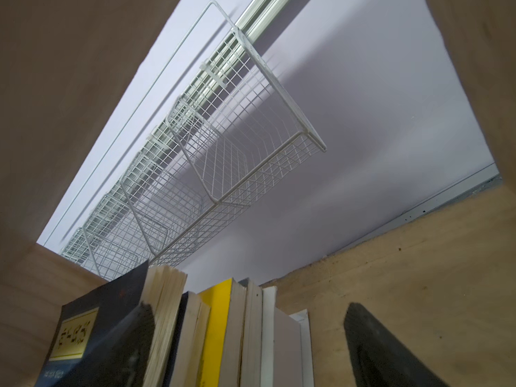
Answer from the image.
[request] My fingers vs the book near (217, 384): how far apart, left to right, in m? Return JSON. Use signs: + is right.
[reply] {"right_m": -0.022}
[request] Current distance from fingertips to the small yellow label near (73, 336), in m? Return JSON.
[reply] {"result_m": 0.217}
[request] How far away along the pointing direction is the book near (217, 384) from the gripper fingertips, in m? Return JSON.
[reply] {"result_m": 0.036}
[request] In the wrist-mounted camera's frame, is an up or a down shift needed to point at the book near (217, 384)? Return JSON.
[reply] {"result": "down"}
